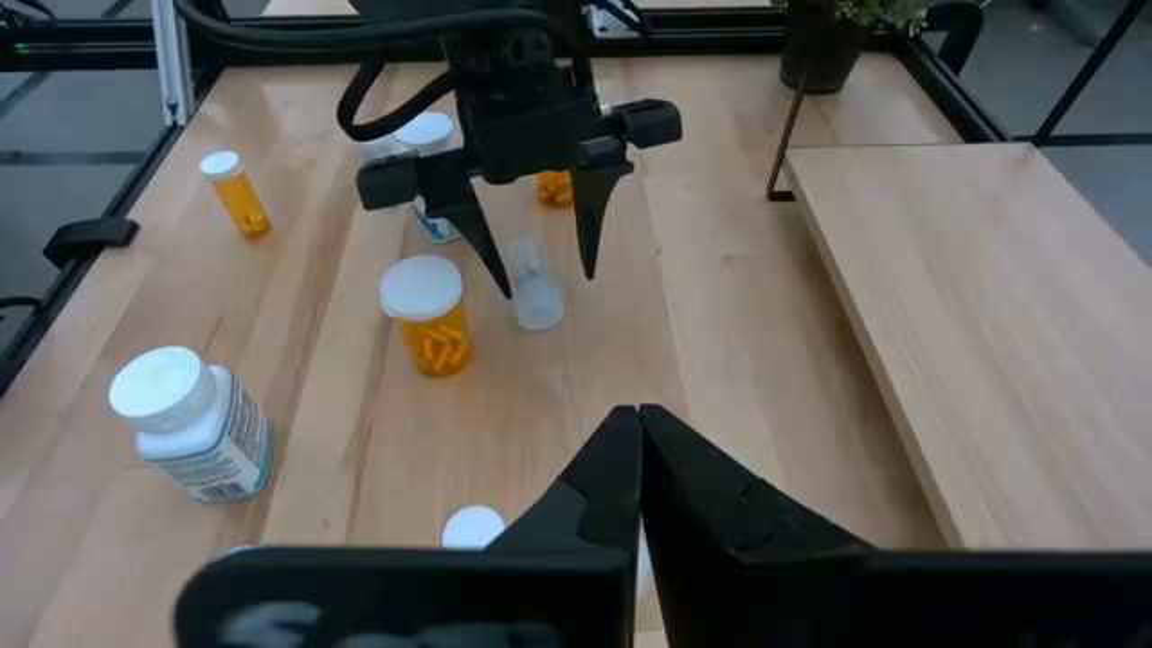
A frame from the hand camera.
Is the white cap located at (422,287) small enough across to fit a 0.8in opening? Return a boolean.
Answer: false
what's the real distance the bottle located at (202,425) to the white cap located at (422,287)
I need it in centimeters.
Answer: 12.5cm
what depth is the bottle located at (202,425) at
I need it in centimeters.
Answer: 27.3cm
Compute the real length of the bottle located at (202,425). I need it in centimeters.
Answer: 9.0cm
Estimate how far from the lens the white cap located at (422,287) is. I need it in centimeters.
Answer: 32.5cm
